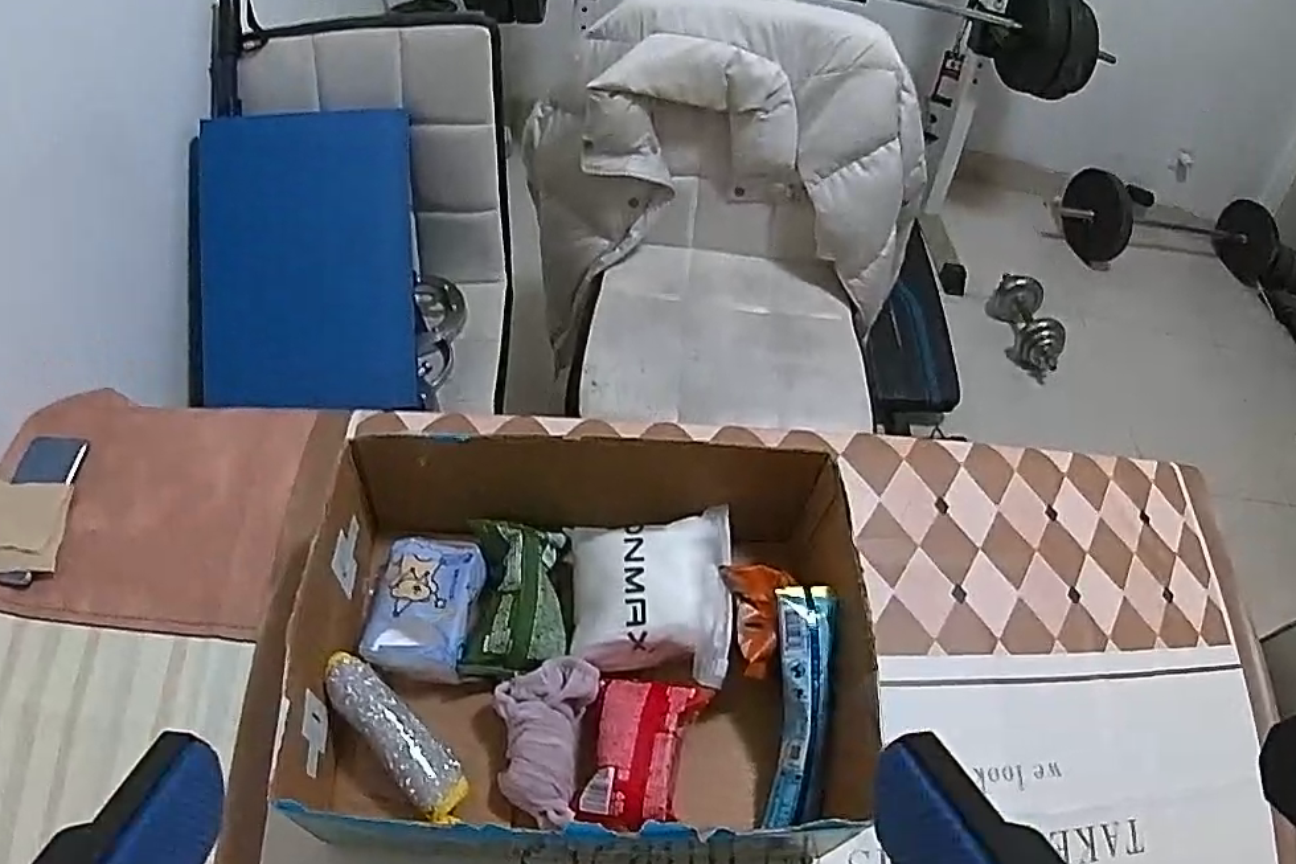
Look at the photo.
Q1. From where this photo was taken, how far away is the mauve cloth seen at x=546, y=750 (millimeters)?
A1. The camera sees the mauve cloth seen at x=546, y=750 at a depth of 472 mm.

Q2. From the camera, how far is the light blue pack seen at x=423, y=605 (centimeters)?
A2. Seen from the camera, the light blue pack seen at x=423, y=605 lies at a depth of 53.0 cm.

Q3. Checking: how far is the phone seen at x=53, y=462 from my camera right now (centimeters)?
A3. The phone seen at x=53, y=462 is at a depth of 65.5 cm.

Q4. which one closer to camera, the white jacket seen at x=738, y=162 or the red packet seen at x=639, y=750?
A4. Of the two, the white jacket seen at x=738, y=162 and the red packet seen at x=639, y=750, the one nearest the camera is the red packet.

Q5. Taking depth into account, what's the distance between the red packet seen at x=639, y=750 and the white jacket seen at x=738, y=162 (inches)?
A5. The red packet seen at x=639, y=750 and the white jacket seen at x=738, y=162 are 37.6 in apart.

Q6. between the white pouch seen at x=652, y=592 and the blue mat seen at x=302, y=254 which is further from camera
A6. When the white pouch seen at x=652, y=592 and the blue mat seen at x=302, y=254 are compared by camera distance, the farther is the blue mat.

